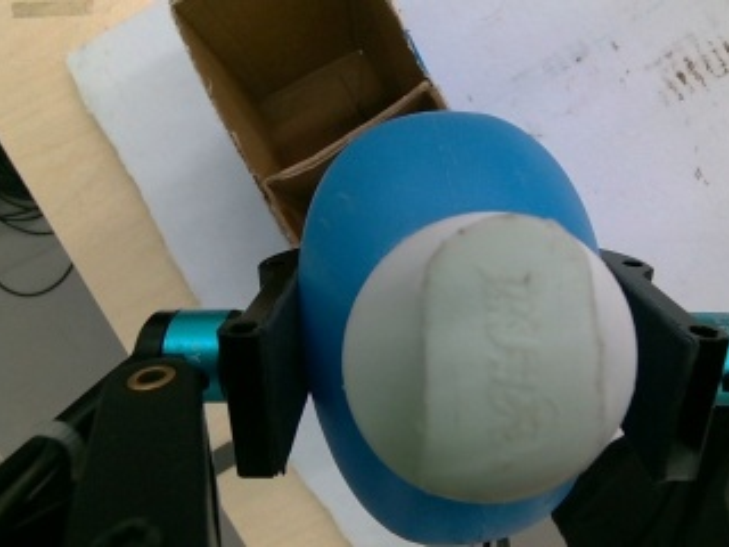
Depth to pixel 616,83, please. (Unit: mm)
389

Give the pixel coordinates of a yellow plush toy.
no yellow plush toy in this image

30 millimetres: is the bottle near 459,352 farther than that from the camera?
yes

